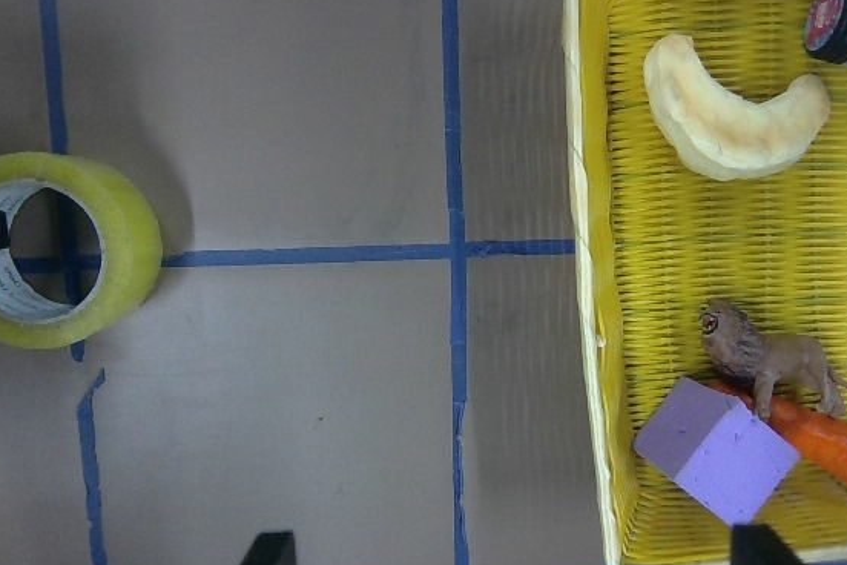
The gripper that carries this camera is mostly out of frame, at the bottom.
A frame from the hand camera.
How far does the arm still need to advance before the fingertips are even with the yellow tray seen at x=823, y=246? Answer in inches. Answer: 12.3 inches.
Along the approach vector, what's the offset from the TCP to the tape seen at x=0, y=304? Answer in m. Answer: 0.248 metres.
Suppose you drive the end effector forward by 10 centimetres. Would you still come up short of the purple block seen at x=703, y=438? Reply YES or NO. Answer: YES.
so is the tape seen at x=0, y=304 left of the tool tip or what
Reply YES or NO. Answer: YES.
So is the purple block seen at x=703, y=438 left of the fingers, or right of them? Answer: Right.
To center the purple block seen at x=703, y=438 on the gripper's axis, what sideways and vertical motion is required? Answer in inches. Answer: Right: 5.0 inches, then down: 2.1 inches.
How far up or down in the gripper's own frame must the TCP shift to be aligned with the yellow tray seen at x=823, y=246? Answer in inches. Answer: Up: 2.1 inches.
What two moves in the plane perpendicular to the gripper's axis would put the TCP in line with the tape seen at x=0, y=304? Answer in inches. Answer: Left: 10.8 inches, then up: 0.9 inches.
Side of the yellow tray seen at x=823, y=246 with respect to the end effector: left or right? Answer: Right.
